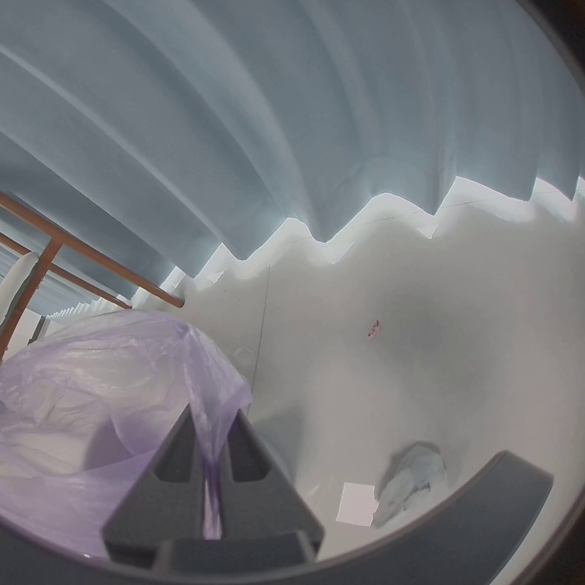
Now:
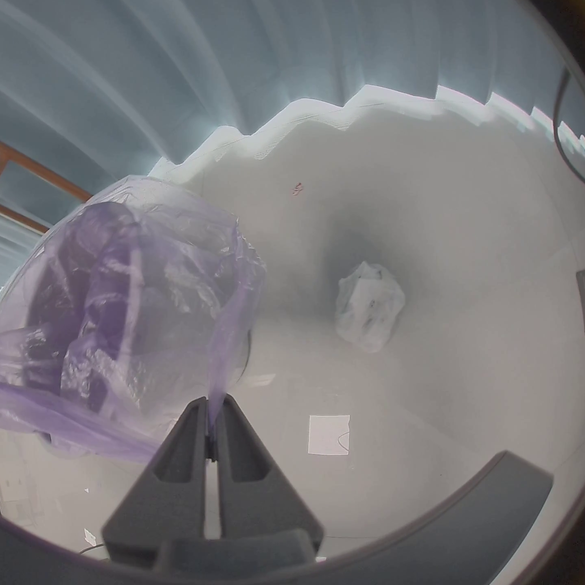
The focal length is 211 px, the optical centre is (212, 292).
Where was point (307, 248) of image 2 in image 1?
[373, 411]
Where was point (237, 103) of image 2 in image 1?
[314, 209]
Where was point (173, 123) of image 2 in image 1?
[238, 219]
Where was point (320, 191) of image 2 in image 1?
[399, 338]
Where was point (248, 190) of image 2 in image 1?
[317, 314]
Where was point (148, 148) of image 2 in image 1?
[209, 234]
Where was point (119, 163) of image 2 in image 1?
[178, 248]
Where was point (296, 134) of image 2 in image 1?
[376, 241]
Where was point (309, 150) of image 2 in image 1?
[392, 270]
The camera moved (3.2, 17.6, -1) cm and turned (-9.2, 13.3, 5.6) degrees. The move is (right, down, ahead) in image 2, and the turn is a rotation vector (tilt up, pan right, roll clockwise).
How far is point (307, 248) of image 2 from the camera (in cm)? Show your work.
Same point in image 1: (373, 411)
Lens distortion: too large to triangulate
Depth by eye ≈ 31.2 cm
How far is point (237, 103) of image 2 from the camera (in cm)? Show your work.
Same point in image 1: (314, 209)
Lens distortion: too large to triangulate
Depth by eye ≈ 34.1 cm
